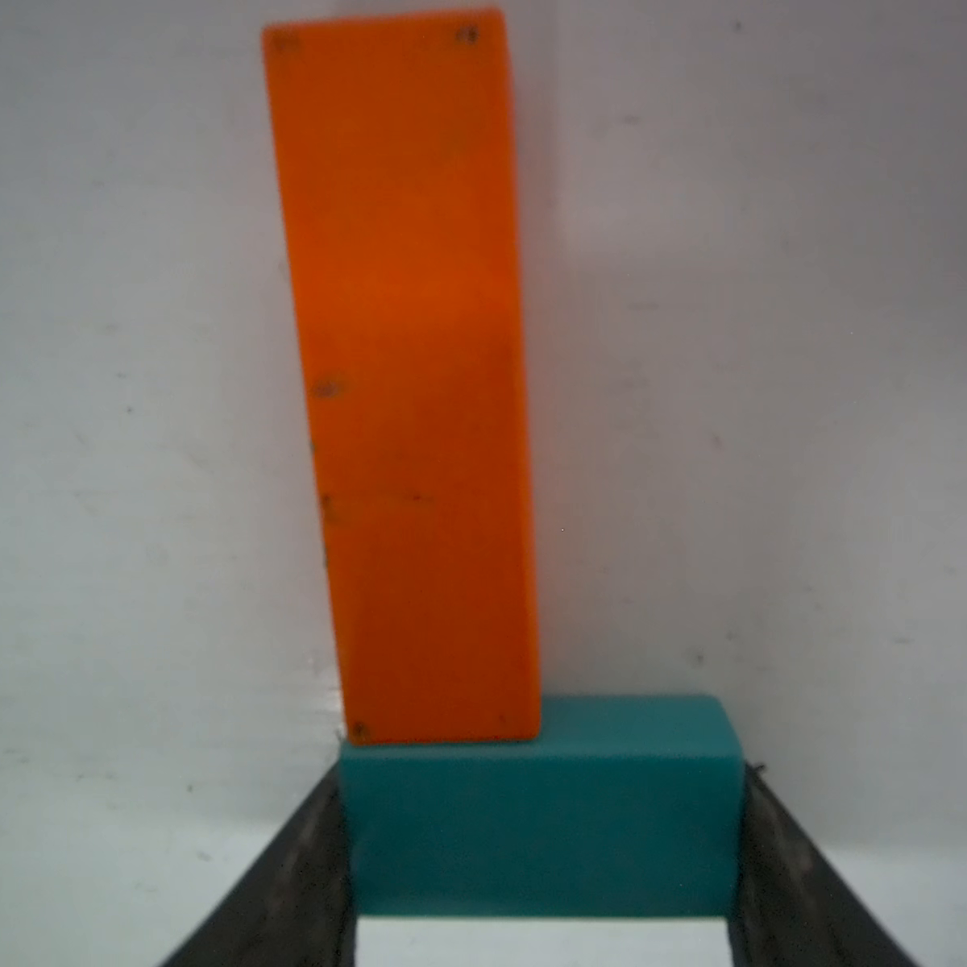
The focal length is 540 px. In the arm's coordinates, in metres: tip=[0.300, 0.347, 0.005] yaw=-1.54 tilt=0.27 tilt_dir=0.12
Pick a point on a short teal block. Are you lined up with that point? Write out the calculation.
Short teal block: pixel (541, 827)
Where the gripper would land: (531, 792)
Gap right in the image ≈ 0.001 m
Gap up in the image ≈ 0.008 m (measured parallel to the ground, though from here the point appears below the landing spot)
Image right, in the arm's axes = (cos(yaw), sin(yaw)) = (cos(-1.54), sin(-1.54)) = (0.031, -1.000)
Image up, in the arm's axes = (-sin(yaw), cos(yaw)) = (1.000, 0.031)
Move = gap right × image right + gap up × image up = 0.001 × (0.031, -1.000) + 0.008 × (1.000, 0.031) = (0.008, -0.001) m
New position = tip + move = (0.300, 0.347) + (0.008, -0.001) = (0.308, 0.346) m
Length of the move = √(0.008² + (-0.001)²) = 0.008 m
Lined up (within 0.02 m)? 0.008 < 0.02, so yes
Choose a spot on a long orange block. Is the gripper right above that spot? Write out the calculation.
Long orange block: pixel (412, 376)
Where the gripper would land: (531, 792)
Gap right in the image ≈ -0.015 m
Gap up in the image ≈ 0.067 m
Image right, in the arm's axes = (cos(yaw), sin(yaw)) = (cos(-1.54), sin(-1.54)) = (0.031, -1.000)
Image up, in the arm's axes = (-sin(yaw), cos(yaw)) = (1.000, 0.031)
Move = gap right × image right + gap up × image up = -0.015 × (0.031, -1.000) + 0.067 × (1.000, 0.031) = (0.067, 0.017) m
New position = tip + move = (0.300, 0.347) + (0.067, 0.017) = (0.367, 0.364) m
Length of the move = √(0.067² + 0.017²) = 0.069 m
Lined up (within 0.02 m)? 0.069 ≥ 0.02, so no
